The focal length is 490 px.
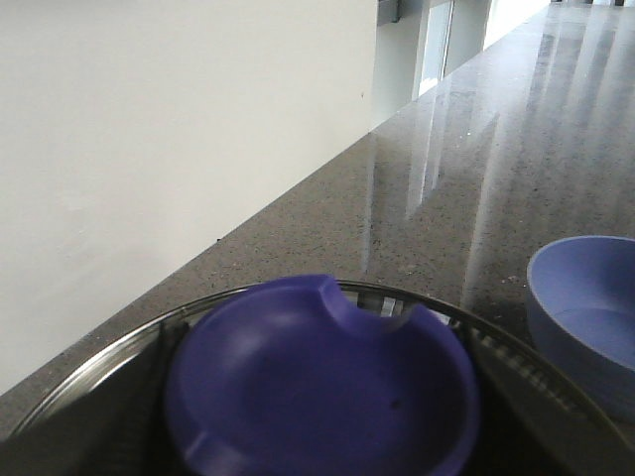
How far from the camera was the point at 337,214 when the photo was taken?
0.529 metres

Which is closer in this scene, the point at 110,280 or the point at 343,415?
the point at 343,415

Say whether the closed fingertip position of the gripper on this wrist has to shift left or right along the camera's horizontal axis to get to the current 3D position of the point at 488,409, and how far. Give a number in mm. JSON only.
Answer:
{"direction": "right", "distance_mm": 33}

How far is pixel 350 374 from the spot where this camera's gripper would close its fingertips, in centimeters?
2.0

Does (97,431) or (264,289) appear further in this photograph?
(264,289)

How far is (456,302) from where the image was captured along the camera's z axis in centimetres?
40.9

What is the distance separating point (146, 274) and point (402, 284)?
0.217 m

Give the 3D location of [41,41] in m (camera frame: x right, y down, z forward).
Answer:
(-0.158, -0.101, 0.282)

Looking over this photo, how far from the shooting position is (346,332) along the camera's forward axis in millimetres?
102

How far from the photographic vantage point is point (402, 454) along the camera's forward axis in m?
0.087

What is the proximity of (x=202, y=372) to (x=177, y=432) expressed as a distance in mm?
12

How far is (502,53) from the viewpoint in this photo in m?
1.171

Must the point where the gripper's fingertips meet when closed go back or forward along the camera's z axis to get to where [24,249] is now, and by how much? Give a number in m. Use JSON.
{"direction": "forward", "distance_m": 0.190}

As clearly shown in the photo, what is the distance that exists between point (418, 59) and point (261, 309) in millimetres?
1613

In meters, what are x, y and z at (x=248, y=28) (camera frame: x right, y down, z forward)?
(-0.061, -0.168, 0.433)

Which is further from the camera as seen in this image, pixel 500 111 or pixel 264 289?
pixel 500 111

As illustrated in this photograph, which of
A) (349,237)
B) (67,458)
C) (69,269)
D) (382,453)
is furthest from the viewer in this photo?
(349,237)

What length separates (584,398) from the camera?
0.209 metres

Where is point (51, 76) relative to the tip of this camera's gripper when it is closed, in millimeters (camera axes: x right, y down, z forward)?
(-158, -117, 176)

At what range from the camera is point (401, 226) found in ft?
1.678

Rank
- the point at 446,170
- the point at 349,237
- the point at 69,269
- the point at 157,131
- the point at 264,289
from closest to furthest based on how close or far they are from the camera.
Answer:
the point at 264,289
the point at 69,269
the point at 157,131
the point at 349,237
the point at 446,170

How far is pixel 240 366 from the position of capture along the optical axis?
9.8 cm

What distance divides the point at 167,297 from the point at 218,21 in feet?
0.754

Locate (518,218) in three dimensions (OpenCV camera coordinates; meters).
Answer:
(0.214, 0.000, 0.526)

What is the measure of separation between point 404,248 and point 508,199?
166mm

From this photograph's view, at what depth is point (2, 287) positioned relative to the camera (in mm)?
301

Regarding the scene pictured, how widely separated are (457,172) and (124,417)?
1.925 ft
